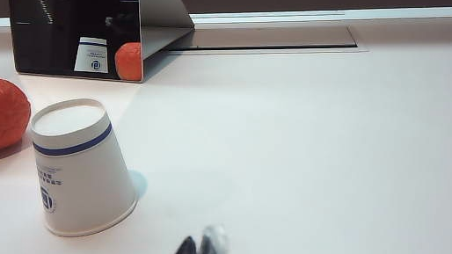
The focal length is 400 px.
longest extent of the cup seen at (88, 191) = 0.104 meters
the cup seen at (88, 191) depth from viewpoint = 0.296 meters
